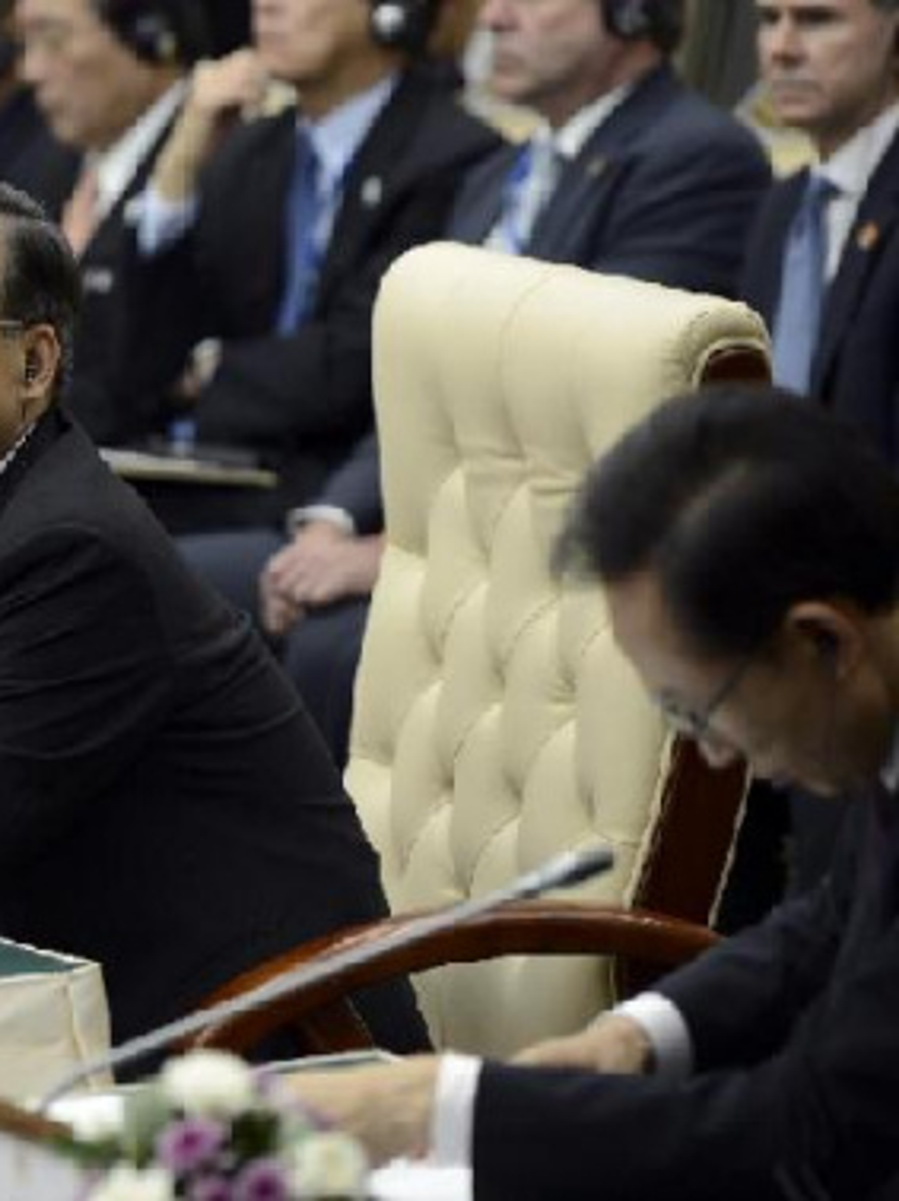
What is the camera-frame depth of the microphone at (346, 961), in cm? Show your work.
Edge pixels: (52, 1089), (612, 852)
True size across the view: about 39.9 cm
Size in the image = sqrt((612 - 52)^2 + (1089 - 852)^2) = 608 px
Focal length: about 8140 px
Distance = focal length * true size / size in the image = 8140 * 39.9 / 608 = 534.2 cm
